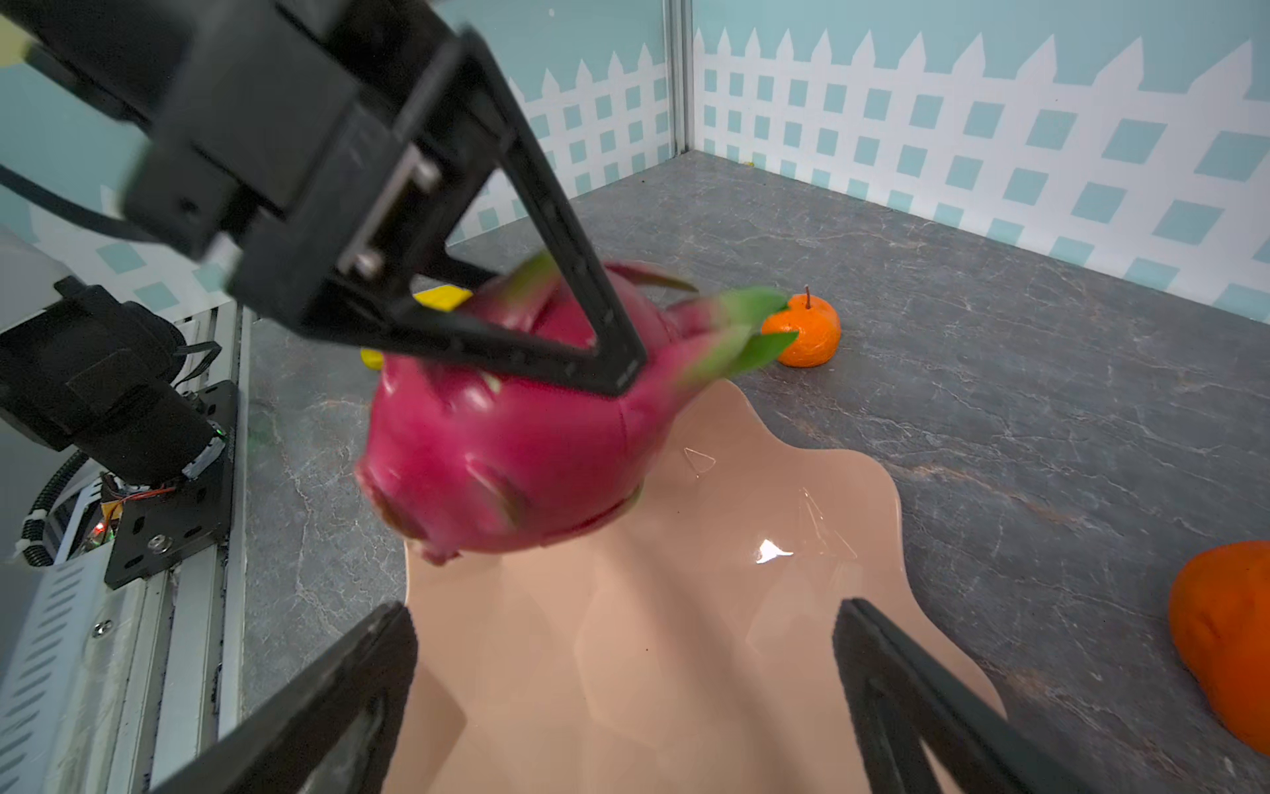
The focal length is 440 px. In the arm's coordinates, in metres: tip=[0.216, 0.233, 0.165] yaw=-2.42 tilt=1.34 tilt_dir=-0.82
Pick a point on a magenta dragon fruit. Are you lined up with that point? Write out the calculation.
Magenta dragon fruit: at (500, 464)
Where the gripper would land if lowered vertically: (659, 785)
Offset right in the picture ≈ -0.031 m
Offset up in the picture ≈ 0.038 m
Picture right, in the arm's axes = (cos(yaw), sin(yaw)) = (cos(-2.42), sin(-2.42)) = (-0.751, -0.661)
Picture up, in the arm's axes = (-sin(yaw), cos(yaw)) = (0.661, -0.751)
Move = offset right × picture right + offset up × picture up = -0.031 × (-0.751, -0.661) + 0.038 × (0.661, -0.751) = (0.048, -0.008) m
New position = tip + move = (0.216, 0.233) + (0.048, -0.008) = (0.264, 0.225) m
Distance to move = √(0.048² + (-0.008)²) = 0.049 m
Lined up (within 0.02 m)? 0.049 ≥ 0.02, so no
